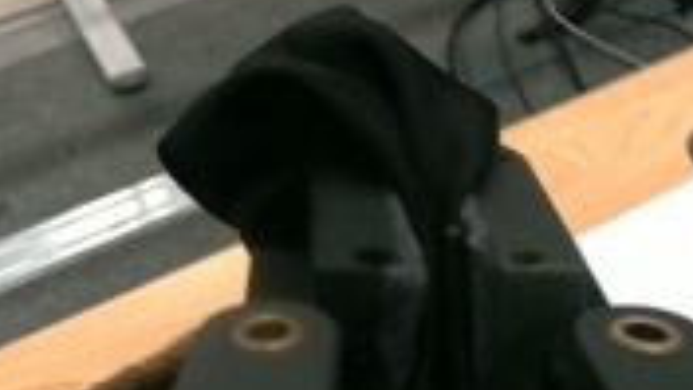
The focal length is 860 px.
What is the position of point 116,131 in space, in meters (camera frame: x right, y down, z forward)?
(-0.386, -0.102, 1.455)

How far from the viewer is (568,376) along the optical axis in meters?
0.077

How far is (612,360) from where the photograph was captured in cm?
7.2

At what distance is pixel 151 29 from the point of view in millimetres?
1643

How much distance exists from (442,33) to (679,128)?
1126mm

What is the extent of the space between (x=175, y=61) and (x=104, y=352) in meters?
1.211

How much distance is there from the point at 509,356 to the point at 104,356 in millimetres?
373

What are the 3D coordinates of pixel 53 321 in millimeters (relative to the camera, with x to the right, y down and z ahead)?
(-412, 178, 1191)

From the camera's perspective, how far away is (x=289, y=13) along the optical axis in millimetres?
1676

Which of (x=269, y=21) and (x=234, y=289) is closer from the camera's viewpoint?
(x=234, y=289)

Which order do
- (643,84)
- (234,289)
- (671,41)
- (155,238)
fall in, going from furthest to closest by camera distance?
(671,41) > (155,238) > (643,84) > (234,289)

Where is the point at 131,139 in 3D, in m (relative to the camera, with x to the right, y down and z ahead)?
(-0.356, -0.088, 1.440)

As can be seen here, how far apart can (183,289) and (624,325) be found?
39.6 cm

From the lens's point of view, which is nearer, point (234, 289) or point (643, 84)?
point (234, 289)

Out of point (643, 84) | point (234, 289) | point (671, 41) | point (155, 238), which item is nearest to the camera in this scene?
point (234, 289)

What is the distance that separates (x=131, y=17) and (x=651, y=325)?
168.3cm

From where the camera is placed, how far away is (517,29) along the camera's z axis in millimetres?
1614

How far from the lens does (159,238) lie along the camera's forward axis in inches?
50.91

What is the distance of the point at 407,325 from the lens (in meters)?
0.086

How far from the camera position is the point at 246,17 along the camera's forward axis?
1670 mm

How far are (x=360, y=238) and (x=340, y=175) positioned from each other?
0.014 meters

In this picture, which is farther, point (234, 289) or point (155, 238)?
point (155, 238)

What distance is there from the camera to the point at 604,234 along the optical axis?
456mm
